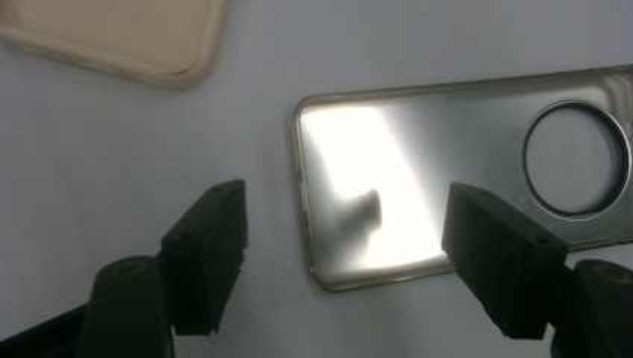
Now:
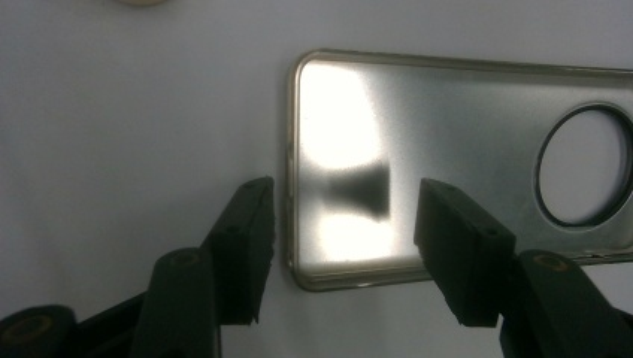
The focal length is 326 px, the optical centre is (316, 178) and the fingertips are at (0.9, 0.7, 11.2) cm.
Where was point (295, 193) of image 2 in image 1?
[308, 208]
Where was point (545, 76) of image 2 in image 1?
[510, 87]
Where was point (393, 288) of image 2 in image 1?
[409, 285]
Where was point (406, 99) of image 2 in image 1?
[393, 123]
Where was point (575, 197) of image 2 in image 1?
[570, 187]
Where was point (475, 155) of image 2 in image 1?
[461, 161]
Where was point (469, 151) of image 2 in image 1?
[455, 158]
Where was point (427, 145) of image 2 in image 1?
[417, 157]
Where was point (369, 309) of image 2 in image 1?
[387, 308]
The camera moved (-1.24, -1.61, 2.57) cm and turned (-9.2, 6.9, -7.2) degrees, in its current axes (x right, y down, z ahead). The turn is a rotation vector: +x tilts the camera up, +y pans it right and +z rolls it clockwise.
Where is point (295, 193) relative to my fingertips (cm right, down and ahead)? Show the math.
Match in image 1: (308, 208)
Lens distortion: small
Without the rotation = (308, 208) rotated by (9.2, -6.9, 7.2) degrees = (268, 152)
Disparity in y = 152 − 193 = -41 px
Pixels from centre = 152 − 178 = -26 px
Depth = (focal length × move down − pixels from centre × move ahead) ÷ disparity = (326 × (-1.61) − (-26) × 2.57) ÷ (-41) = (-524.86 − (-66.82)) ÷ (-41) = -458.04 ÷ (-41) = 11.2 cm
Right of the camera = (x − centre x) × depth ÷ focal length = (295 − 316) × 11.2 ÷ 326 = -0.7 cm
Down from the camera = (y − centre y) × depth ÷ focal length = (193 − 178) × 11.2 ÷ 326 = 0.5 cm
Offset = (right, down, depth) − fingertips = (-0.7, 0.5, 11.2) − (0.9, 0.7, 11.2) = (-1.6, -0.2, 0.0) cm
If I closed now, would that point be between the fingertips? yes
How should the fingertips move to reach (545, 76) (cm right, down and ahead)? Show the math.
Match in image 1: (510, 87)
Lens distortion: small
Without the rotation = (510, 87) rotated by (9.2, -6.9, 7.2) degrees = (481, 59)
Disparity in x = 481 − 545 = -64 px
Pixels from centre = 481 − 316 = 165 px
Depth = (focal length × move right − pixels from centre × move ahead) ÷ disparity = (326 × (-1.24) − 165 × 2.57) ÷ (-64) = (-404.24 − 424.05) ÷ (-64) = -828.29 ÷ (-64) = 12.9 cm
Right of the camera ≈ 9.2 cm
Down from the camera ≈ -4.1 cm
Offset = (right, down, depth) − fingertips = (9.2, -4.1, 12.9) − (0.9, 0.7, 11.2) = (8.3, -4.8, 1.7) cm
If I closed now, would that point be between the fingertips? no
